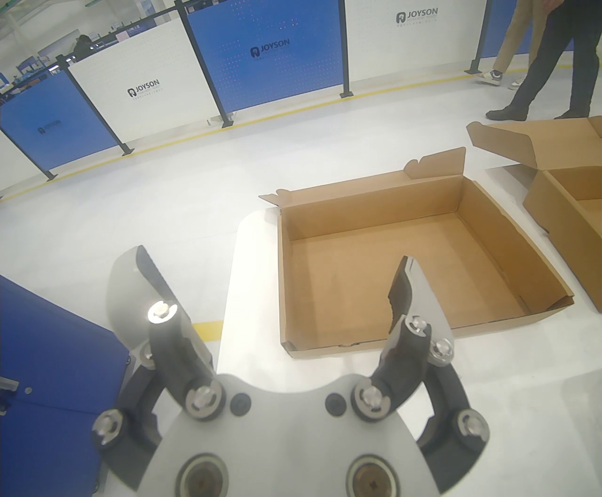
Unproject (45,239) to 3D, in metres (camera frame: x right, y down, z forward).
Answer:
(-2.476, -0.087, 2.099)

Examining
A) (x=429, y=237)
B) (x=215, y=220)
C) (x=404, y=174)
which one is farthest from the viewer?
(x=215, y=220)

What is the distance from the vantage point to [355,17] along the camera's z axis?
2087 mm

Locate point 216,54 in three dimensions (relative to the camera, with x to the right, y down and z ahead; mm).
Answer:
(-792, -2054, 2279)

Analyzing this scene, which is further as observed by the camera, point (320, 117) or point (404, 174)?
point (320, 117)

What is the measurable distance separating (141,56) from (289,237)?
3121 mm

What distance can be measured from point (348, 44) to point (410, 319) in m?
3.167

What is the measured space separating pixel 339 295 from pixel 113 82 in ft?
11.429

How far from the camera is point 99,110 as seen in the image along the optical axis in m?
2.563

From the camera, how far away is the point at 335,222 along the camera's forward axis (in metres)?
0.403

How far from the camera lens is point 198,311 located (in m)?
1.241

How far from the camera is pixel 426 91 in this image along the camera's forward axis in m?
2.391

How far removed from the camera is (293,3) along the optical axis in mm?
1973

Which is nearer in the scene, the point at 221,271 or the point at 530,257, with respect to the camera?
the point at 530,257

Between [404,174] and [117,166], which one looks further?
[117,166]

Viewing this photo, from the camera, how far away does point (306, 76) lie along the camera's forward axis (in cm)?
251.3

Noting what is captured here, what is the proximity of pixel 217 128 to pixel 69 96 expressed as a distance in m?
1.705

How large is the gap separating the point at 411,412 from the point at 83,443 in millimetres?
1286

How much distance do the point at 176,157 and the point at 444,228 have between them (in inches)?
115.56

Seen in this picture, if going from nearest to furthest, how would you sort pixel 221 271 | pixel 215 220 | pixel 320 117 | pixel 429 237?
pixel 429 237, pixel 221 271, pixel 215 220, pixel 320 117

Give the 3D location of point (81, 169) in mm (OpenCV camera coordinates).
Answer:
(-3087, -1160, 3127)

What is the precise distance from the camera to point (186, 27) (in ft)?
6.768

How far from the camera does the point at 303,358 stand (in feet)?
0.955
